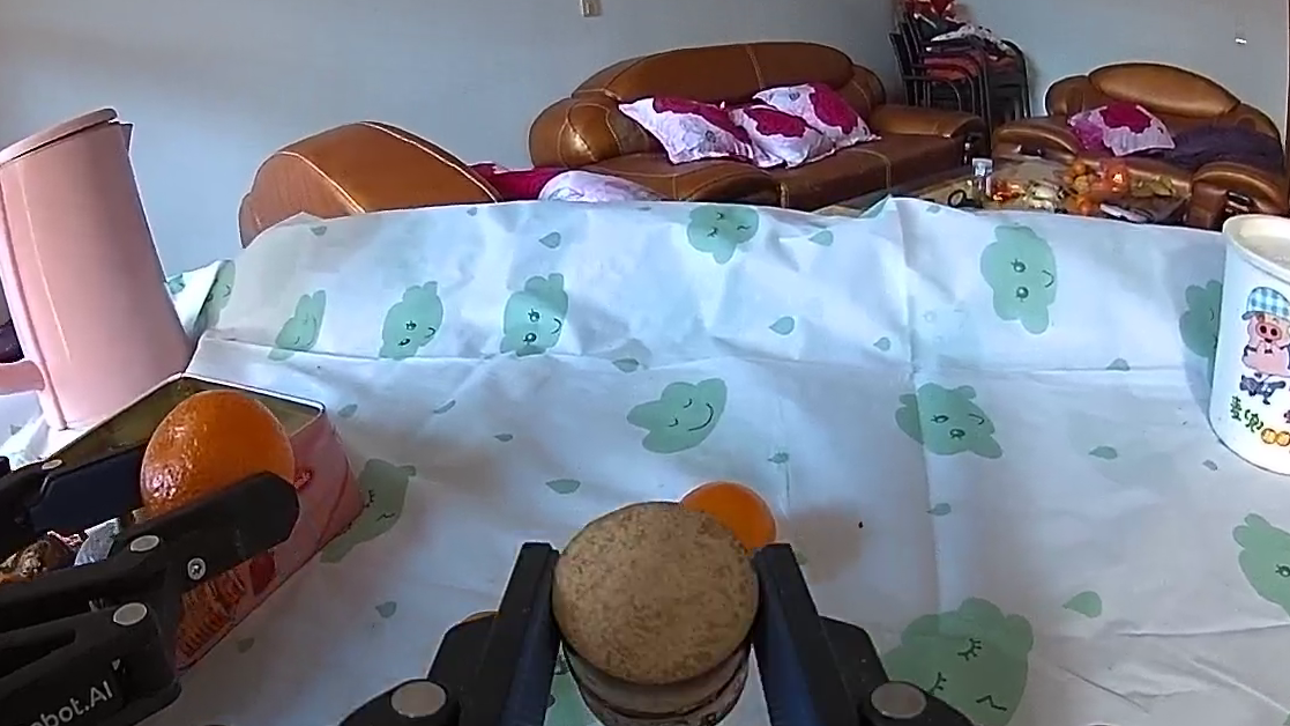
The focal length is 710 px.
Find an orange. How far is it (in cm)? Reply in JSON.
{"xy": [215, 438], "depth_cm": 15.4}
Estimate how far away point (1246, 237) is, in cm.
23.3
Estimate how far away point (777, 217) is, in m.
0.411
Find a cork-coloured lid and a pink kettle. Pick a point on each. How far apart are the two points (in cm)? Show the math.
Cork-coloured lid: at (651, 589), depth ≈ 10.7 cm
Pink kettle: at (61, 208), depth ≈ 35.0 cm
Difference across the image ≈ 43.0 cm
Depth difference = 35.0 - 10.7 = 24.3 cm
Total distance = sqrt(difference across the image^2 + depth difference^2) = sqrt(43.0^2 + 24.3^2) = 49.4 cm
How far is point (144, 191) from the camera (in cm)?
187.9
